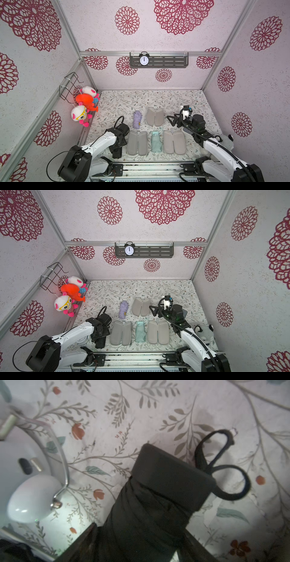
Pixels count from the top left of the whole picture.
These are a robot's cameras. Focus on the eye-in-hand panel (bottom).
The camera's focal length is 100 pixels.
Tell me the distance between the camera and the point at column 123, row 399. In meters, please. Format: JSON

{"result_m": 0.075}

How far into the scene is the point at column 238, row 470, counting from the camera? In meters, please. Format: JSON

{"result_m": 0.076}

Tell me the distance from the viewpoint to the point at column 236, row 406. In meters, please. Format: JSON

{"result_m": 0.067}

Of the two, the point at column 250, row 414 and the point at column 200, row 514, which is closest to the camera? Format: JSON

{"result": "point at column 250, row 414"}

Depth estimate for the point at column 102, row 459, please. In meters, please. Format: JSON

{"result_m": 0.088}

